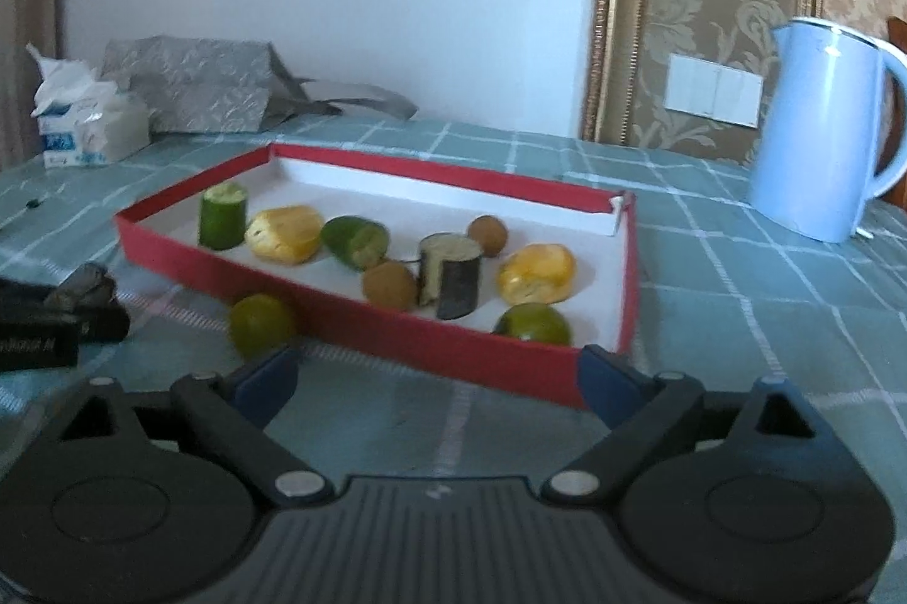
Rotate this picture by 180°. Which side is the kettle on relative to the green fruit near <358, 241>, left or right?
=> left
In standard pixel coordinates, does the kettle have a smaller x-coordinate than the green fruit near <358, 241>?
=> no
